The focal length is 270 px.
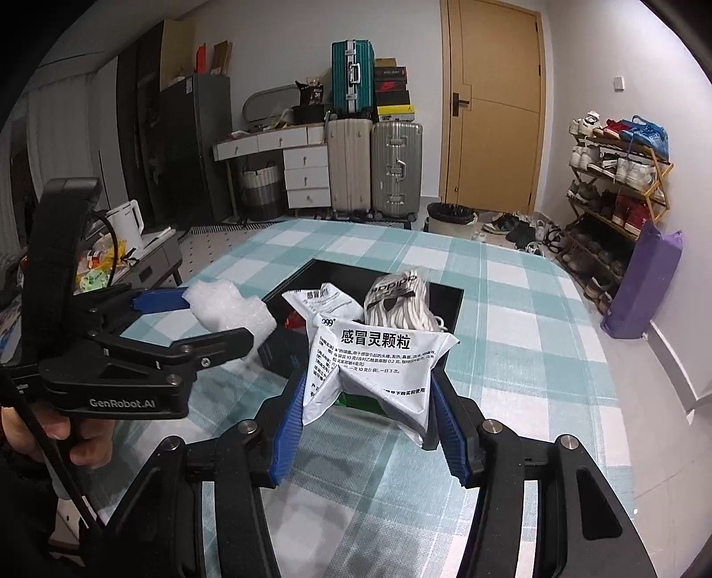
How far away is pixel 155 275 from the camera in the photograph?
0.893 meters

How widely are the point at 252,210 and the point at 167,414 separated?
230.3cm

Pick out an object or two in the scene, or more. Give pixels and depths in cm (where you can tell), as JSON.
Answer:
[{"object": "box", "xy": [450, 307]}, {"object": "foam block", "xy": [227, 307], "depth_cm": 17.4}, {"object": "purple bag", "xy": [641, 284]}, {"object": "white medicine sachet", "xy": [378, 360], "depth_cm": 12.3}]

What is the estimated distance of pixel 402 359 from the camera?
12.3 cm

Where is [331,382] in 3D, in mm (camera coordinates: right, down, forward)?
(-16, 32, 115)

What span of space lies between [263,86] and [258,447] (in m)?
2.707

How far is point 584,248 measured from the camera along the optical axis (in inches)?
45.50

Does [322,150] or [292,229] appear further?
[322,150]

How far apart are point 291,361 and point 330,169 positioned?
1.875m

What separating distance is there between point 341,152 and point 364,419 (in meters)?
1.884

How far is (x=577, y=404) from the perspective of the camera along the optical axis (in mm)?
218

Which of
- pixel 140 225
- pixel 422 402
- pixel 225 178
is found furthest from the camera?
pixel 225 178

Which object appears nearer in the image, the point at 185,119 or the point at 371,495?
the point at 371,495

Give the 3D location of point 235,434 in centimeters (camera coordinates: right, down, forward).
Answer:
(-4.0, 3.8, 6.8)

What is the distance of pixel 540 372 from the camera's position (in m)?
0.261

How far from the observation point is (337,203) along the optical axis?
1.933 meters

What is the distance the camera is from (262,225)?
199.2cm

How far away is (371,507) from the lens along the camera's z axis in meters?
0.164
